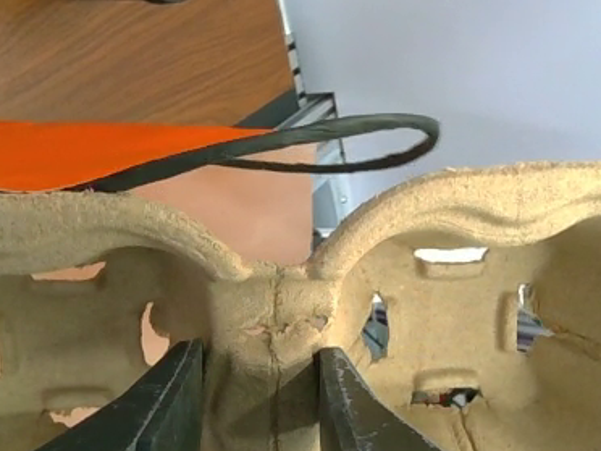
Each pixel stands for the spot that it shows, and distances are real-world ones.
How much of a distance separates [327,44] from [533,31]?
23.9 centimetres

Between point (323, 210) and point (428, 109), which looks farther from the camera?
point (323, 210)

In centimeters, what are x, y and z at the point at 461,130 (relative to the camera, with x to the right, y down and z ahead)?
(18.3, -10.8, 72.5)

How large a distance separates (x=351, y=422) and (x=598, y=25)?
61.7cm

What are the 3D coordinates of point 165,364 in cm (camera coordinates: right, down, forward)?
(-2.6, 2.7, 12.0)

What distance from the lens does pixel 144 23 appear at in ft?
1.770

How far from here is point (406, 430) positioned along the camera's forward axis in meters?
0.090

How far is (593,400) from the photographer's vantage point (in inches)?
6.83

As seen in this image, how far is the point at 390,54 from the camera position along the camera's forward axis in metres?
0.724

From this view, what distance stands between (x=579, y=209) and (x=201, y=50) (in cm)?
51.3

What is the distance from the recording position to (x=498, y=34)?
65.2cm

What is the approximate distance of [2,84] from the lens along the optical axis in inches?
17.19

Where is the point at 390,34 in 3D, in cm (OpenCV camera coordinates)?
(10.0, -21.3, 71.1)

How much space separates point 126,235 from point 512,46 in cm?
61.0

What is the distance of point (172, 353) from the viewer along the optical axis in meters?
0.129

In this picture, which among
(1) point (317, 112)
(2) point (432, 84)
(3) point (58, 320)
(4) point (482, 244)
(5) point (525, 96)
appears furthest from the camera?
(1) point (317, 112)

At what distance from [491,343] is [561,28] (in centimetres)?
52.3

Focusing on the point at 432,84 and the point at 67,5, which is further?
the point at 432,84

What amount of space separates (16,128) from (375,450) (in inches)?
15.41

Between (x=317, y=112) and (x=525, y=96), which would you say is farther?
(x=317, y=112)

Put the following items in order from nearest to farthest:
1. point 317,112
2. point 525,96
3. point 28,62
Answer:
point 28,62, point 525,96, point 317,112

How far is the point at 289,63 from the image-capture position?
2.388 feet

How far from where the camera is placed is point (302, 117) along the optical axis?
2.504 ft
